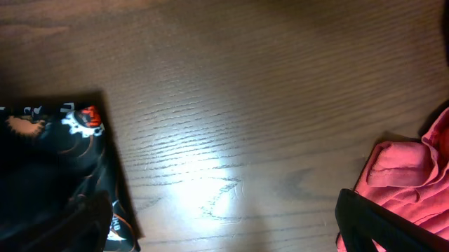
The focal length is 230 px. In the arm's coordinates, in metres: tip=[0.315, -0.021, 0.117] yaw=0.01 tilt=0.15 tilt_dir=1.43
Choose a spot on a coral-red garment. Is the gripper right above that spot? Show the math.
Coral-red garment: at (403, 182)
Going straight down, the gripper lands at: (220, 124)
Gap right in the picture ≈ 0.179 m
Gap up in the picture ≈ -0.055 m
Picture right, in the arm's axes = (cos(yaw), sin(yaw)) = (cos(0.01), sin(0.01)) = (1.000, 0.010)
Picture up, in the arm's axes = (-sin(yaw), cos(yaw)) = (-0.010, 1.000)
Move = gap right × picture right + gap up × picture up = 0.179 × (1.000, 0.010) + (-0.055) × (-0.010, 1.000) = (0.180, -0.053) m
Target = tip + move = (0.315, -0.021) + (0.180, -0.053) = (0.495, -0.074) m
Length of the move = √(0.180² + (-0.053)²) = 0.188 m
Lined up (within 0.02 m)? 0.188 ≥ 0.02, so no
